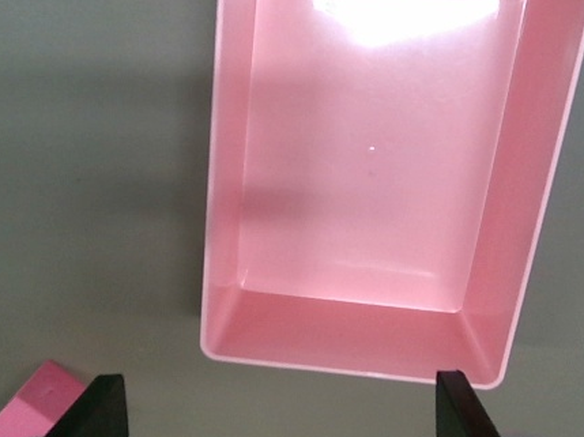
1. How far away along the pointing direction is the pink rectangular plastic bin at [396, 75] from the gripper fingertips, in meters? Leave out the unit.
0.295
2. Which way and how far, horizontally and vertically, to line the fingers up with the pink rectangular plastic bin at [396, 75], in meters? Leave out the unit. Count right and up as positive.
[0.081, 0.120]
